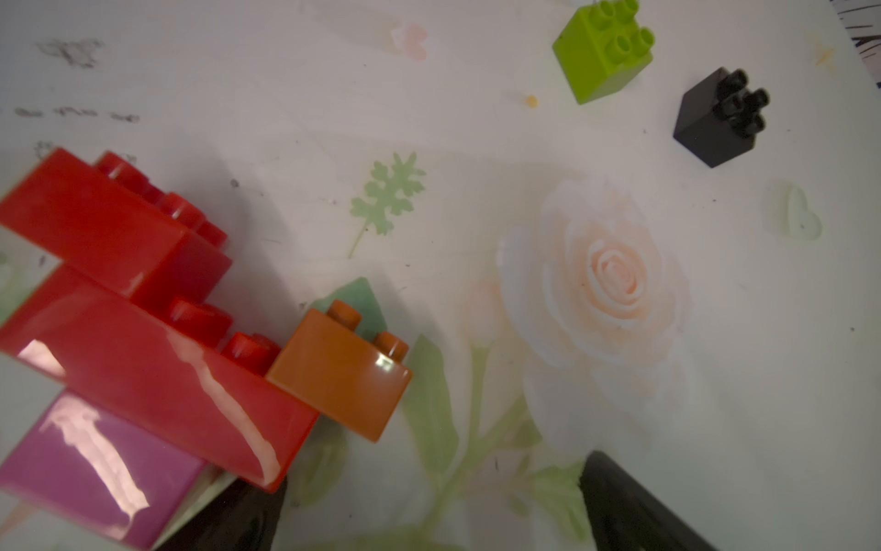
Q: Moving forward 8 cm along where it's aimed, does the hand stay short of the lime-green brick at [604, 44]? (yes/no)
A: yes
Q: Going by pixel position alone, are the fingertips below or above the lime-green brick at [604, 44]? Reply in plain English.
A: The fingertips appear below the lime-green brick at [604, 44] in the photo.
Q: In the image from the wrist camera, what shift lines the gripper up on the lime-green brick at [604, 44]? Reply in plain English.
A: It needs 7.6 cm to the right and 11.7 cm up.
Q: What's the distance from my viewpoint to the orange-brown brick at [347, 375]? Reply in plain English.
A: That's 8.2 cm.
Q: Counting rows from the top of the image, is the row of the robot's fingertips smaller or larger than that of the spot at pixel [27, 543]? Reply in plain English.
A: The row number is smaller for the robot's fingertips.
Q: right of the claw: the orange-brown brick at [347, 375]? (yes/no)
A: no
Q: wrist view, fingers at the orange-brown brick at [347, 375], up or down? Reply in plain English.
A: Looks like up.
